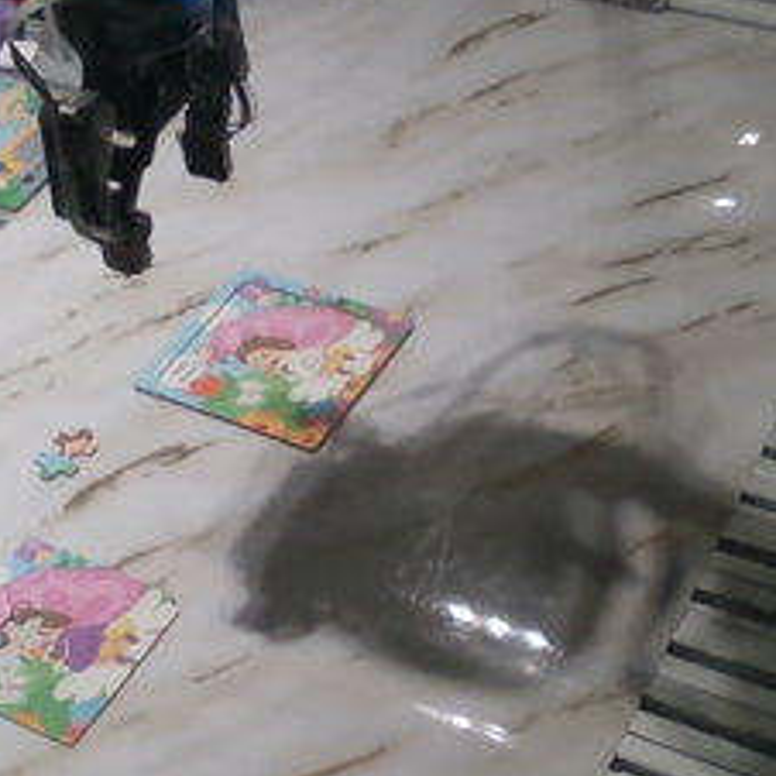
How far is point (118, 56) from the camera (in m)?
0.721
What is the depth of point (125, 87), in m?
0.738
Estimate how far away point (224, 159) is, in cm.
84.5
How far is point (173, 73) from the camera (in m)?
0.771
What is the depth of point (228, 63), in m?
0.821
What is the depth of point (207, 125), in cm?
83.3
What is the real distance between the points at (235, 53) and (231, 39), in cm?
0.9
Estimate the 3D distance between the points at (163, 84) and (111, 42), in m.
0.040
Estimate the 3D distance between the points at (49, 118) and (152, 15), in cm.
6.6
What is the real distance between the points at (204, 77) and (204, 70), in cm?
0.3
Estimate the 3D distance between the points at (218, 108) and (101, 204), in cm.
11.2
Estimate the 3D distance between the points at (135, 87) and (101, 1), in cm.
5.2
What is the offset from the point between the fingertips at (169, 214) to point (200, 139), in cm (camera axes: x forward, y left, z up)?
1.1, -1.5, 4.3
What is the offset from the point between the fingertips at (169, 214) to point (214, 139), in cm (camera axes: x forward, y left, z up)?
0.7, -2.3, 4.1
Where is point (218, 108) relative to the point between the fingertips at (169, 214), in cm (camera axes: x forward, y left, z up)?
-0.8, -2.6, 5.4
